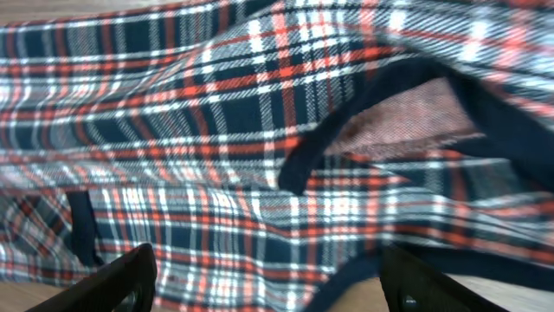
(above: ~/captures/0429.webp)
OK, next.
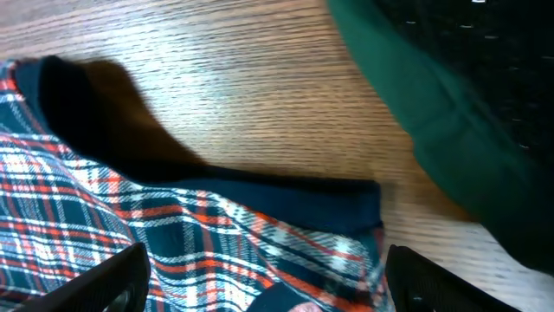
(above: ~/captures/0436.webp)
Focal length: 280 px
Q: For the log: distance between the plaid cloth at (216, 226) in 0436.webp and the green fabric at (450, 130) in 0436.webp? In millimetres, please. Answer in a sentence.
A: The distance separating the plaid cloth at (216, 226) in 0436.webp and the green fabric at (450, 130) in 0436.webp is roughly 118 millimetres.
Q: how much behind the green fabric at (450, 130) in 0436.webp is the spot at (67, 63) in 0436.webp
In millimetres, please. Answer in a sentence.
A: From the camera, the spot at (67, 63) in 0436.webp is more distant than the green fabric at (450, 130) in 0436.webp by 47 millimetres.
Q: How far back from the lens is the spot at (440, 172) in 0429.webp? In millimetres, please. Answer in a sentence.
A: The estimated depth of the spot at (440, 172) in 0429.webp from the camera is 152 millimetres.
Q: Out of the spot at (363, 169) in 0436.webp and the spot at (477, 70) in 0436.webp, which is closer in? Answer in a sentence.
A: For the spot at (363, 169) in 0436.webp versus the spot at (477, 70) in 0436.webp, closer to the camera is the spot at (477, 70) in 0436.webp.
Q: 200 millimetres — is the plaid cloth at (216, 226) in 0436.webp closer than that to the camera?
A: yes
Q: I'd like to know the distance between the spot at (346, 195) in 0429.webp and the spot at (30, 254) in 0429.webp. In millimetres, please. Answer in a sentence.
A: distance from the spot at (346, 195) in 0429.webp to the spot at (30, 254) in 0429.webp is roughly 350 millimetres
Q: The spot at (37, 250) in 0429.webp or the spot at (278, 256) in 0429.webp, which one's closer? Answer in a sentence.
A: Depth-wise, of the spot at (278, 256) in 0429.webp and the spot at (37, 250) in 0429.webp, the nearer is the spot at (278, 256) in 0429.webp.
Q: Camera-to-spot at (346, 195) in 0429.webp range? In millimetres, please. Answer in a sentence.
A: The distance from the camera to the spot at (346, 195) in 0429.webp is 186 millimetres.
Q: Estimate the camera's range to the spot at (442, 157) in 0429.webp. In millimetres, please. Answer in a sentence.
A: Along the camera's viewing axis, the spot at (442, 157) in 0429.webp is 151 millimetres out.
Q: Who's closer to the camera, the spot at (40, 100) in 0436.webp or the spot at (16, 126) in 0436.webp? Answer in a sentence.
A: For the spot at (40, 100) in 0436.webp versus the spot at (16, 126) in 0436.webp, closer to the camera is the spot at (40, 100) in 0436.webp.
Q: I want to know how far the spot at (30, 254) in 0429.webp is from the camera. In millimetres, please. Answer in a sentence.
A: Relative to the camera, the spot at (30, 254) in 0429.webp sits at a depth of 308 millimetres.
